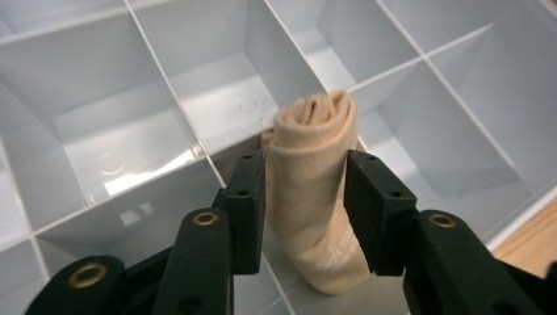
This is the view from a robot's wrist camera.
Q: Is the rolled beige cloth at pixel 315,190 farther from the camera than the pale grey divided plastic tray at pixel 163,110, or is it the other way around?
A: the pale grey divided plastic tray
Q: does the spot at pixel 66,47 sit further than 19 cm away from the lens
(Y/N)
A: N
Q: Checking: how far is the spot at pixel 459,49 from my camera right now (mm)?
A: 165 mm
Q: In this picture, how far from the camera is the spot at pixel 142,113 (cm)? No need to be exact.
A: 17 cm
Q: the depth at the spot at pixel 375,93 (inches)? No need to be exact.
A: 6 in
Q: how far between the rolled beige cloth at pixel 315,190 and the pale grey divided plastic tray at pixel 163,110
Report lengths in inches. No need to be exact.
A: 5 in
